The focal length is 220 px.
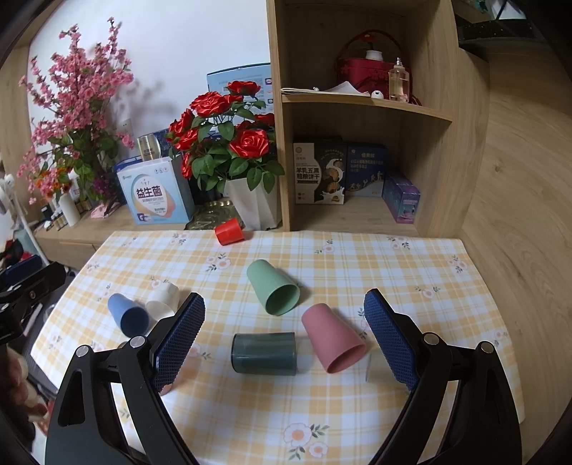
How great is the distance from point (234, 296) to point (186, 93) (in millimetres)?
806

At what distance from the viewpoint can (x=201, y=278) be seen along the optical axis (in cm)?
47.3

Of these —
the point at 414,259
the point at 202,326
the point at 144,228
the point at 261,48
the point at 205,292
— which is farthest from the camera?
the point at 144,228

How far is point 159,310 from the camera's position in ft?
1.18

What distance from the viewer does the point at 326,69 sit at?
1.870 ft

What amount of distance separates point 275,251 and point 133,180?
0.57 meters

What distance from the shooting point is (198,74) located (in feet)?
2.11

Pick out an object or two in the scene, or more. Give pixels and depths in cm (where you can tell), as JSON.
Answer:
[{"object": "dark teal cup", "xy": [263, 353], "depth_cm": 26.7}, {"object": "white flowerpot", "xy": [255, 204], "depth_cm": 56.7}, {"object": "green cup", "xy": [273, 292]}, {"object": "red cup", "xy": [229, 231], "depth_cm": 54.1}, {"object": "pink cup", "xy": [334, 338], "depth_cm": 27.4}, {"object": "checked tablecloth", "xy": [357, 258], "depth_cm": 49.8}]

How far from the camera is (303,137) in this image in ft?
2.29

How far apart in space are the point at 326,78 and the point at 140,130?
0.84 metres

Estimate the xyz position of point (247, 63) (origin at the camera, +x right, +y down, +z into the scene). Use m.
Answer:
(-0.128, -0.634, 0.613)

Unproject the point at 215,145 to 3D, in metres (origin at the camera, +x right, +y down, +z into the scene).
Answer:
(-0.148, -0.202, 0.442)

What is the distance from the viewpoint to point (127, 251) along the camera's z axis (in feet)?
1.86

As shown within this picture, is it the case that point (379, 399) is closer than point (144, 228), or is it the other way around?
point (379, 399)

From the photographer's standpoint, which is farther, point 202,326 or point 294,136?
point 294,136

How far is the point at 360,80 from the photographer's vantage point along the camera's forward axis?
1.578 feet

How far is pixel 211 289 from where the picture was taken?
0.44 metres

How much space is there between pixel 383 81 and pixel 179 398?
853mm
